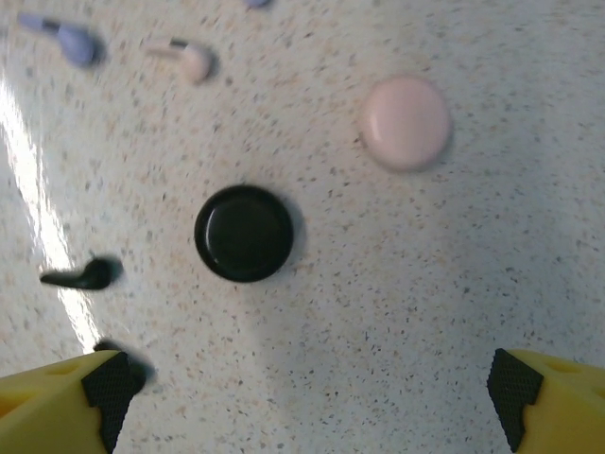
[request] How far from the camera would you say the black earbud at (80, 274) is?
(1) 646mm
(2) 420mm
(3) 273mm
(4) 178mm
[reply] 4
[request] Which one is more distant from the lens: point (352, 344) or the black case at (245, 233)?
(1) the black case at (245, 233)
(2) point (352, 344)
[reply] 2
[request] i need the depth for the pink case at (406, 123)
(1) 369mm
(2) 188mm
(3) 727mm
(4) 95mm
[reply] 2
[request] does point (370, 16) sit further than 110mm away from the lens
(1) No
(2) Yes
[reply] 2
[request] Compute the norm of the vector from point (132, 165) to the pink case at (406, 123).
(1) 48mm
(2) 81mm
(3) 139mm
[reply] 3
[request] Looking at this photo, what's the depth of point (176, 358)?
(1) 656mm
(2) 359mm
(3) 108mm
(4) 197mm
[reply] 4
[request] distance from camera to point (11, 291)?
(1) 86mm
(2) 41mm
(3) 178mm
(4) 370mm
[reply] 3
